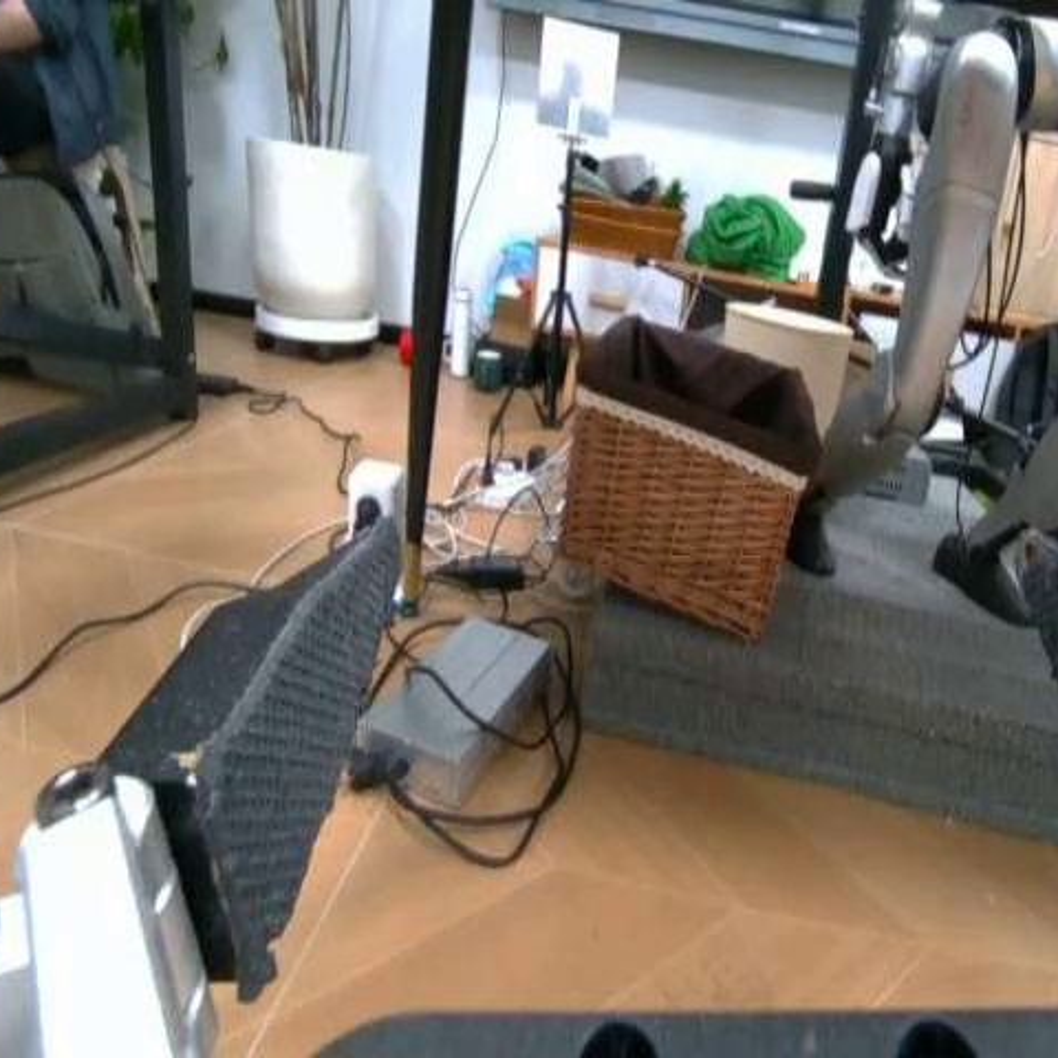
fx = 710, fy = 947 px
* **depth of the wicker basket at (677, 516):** 37 inches
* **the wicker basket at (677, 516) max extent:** 11 inches
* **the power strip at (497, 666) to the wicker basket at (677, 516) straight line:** 11 inches
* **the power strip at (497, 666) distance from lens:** 37 inches
